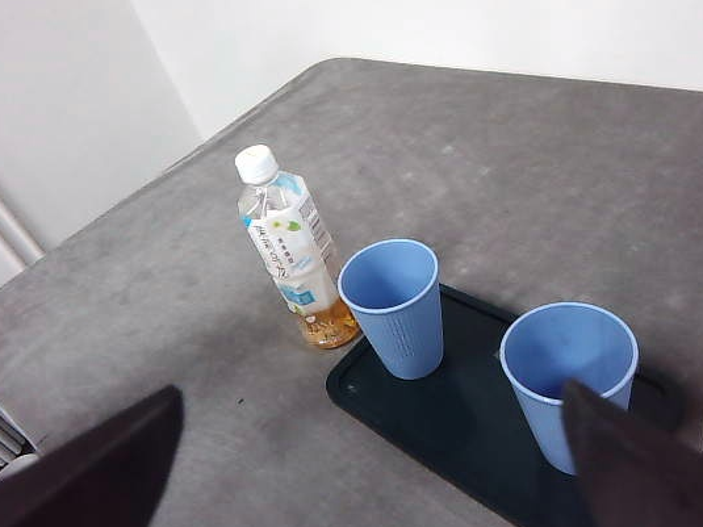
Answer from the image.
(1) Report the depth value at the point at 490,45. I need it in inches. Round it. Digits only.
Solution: 34
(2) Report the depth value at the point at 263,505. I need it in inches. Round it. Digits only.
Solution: 19
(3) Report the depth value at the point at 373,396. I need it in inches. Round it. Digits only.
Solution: 20
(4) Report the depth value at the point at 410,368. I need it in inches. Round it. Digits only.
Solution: 20
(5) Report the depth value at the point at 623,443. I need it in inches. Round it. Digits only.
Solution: 4
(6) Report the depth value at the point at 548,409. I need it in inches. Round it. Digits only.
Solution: 14
